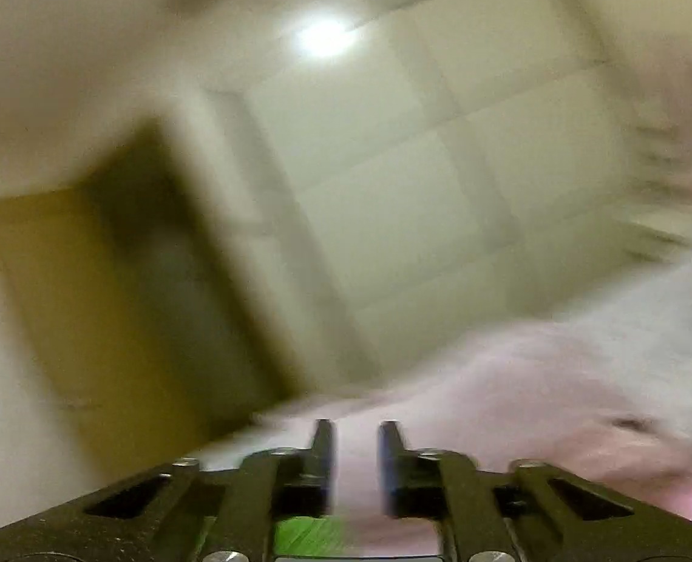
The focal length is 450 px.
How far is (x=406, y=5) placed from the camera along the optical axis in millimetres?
1793

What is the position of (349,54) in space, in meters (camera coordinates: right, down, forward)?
(0.015, -1.038, 1.908)

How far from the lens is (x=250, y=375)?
2.315 metres

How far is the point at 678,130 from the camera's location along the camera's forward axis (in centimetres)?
124.6

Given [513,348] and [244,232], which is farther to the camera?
[244,232]

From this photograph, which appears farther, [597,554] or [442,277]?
[442,277]

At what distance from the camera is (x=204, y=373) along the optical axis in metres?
2.353

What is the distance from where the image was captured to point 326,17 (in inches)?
73.49

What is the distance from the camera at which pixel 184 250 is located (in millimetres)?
2224

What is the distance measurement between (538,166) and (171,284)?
1899 mm

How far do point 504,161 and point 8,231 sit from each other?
2.411m

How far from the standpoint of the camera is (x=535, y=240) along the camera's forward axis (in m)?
1.974

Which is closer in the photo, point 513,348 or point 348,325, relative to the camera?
point 513,348

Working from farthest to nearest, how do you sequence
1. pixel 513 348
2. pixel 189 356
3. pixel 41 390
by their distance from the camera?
pixel 189 356, pixel 41 390, pixel 513 348

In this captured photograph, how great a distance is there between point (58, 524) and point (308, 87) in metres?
2.120

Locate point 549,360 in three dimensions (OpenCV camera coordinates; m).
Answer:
(0.377, 0.141, 0.779)

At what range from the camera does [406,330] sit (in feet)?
6.959

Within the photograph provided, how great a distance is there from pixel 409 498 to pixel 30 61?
225.8 centimetres

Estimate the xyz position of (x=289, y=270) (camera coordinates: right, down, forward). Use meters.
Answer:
(-0.265, -0.051, 2.130)

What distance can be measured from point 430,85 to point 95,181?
181.3cm

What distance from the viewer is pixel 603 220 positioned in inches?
75.13

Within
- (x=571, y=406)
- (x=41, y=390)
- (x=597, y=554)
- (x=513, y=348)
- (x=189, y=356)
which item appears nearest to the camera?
(x=597, y=554)

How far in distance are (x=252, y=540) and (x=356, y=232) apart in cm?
201.9
